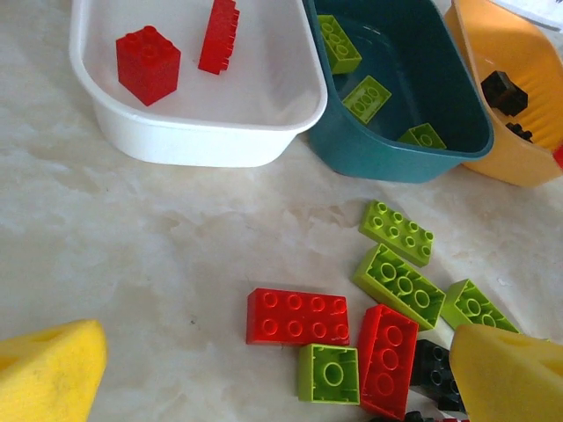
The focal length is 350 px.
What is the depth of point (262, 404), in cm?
20.5
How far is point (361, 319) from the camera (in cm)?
25.1
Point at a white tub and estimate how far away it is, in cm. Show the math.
Pixel: (202, 145)
Opposite edges: (81, 83), (325, 83)
Apparent size = 325 - 81 = 244 px
Physical size ≈ 15.6 cm
Depth = focal length · physical size / apparent size = 350 · 15.6 / 244 = 22.4 cm
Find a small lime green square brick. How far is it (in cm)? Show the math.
Pixel: (329, 374)
Opposite edges: (297, 372), (358, 376)
Apparent size = √((358 - 297)² + (376 - 372)²) = 61 px
Physical size ≈ 3.7 cm
Depth = focal length · physical size / apparent size = 350 · 3.7 / 61 = 21.2 cm
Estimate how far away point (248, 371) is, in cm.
21.0
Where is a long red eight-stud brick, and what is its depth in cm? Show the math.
Pixel: (296, 316)
Opposite edges: (247, 315), (347, 320)
Apparent size = √((347 - 247)² + (320 - 315)²) = 100 px
Physical size ≈ 6.5 cm
Depth = focal length · physical size / apparent size = 350 · 6.5 / 100 = 22.8 cm
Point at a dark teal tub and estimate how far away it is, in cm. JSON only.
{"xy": [387, 163], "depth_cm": 27.1}
